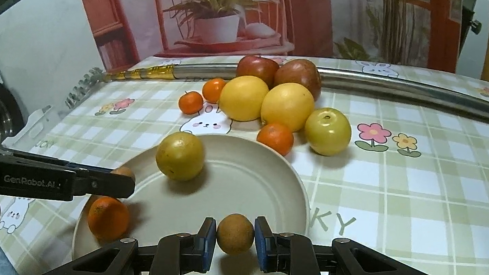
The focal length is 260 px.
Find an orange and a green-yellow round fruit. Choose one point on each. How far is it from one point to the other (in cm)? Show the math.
Orange: pixel (276, 135), depth ≈ 24.6 cm
Green-yellow round fruit: pixel (181, 153), depth ≈ 22.4 cm
Offset across the image ≈ 9.0 cm
Depth offset = 24.6 − 22.4 = 2.2 cm
Straight-line distance = √(offset across the image² + depth offset²) = √(9.0² + 2.2²) = 9.3 cm
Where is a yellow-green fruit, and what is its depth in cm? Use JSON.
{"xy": [236, 231], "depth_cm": 13.5}
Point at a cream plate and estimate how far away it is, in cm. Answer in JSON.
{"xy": [246, 178], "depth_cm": 23.8}
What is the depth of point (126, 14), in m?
0.714
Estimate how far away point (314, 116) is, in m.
0.240
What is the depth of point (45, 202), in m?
0.270
